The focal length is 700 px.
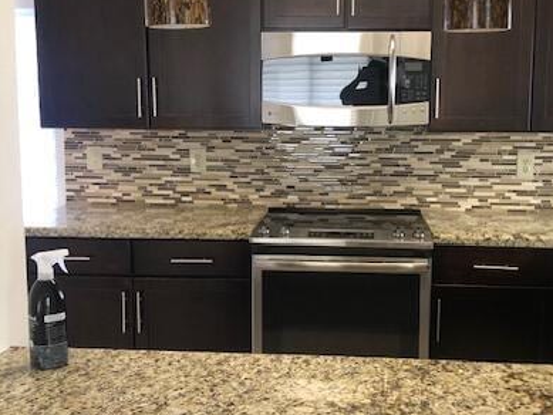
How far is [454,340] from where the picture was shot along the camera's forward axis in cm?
292

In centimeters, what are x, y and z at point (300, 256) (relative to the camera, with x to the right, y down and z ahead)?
(10, 20, 289)

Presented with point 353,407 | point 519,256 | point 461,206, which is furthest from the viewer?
point 461,206

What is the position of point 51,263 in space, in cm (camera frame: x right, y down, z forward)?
(-42, 10, 134)

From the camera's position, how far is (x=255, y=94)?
10.1 feet

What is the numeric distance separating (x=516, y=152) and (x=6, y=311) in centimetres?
253

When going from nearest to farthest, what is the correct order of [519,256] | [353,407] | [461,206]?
[353,407] < [519,256] < [461,206]

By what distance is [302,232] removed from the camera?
2.99 m

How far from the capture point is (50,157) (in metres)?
3.61

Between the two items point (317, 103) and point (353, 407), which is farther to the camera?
point (317, 103)

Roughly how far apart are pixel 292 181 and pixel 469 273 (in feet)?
3.31

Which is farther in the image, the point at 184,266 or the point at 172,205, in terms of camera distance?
the point at 172,205

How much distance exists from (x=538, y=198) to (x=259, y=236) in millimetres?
1394

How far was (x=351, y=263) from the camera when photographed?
287 cm

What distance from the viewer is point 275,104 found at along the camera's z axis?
10.0 ft

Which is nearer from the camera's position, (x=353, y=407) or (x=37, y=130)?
(x=353, y=407)

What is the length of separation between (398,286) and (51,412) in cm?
191

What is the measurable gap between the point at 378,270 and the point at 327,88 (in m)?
0.81

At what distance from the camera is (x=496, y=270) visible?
9.30 ft

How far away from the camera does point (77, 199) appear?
11.7ft

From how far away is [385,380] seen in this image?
1303 mm

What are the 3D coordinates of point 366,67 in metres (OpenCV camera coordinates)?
(0.39, -0.60, 2.97)

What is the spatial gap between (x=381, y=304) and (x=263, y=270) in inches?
20.2
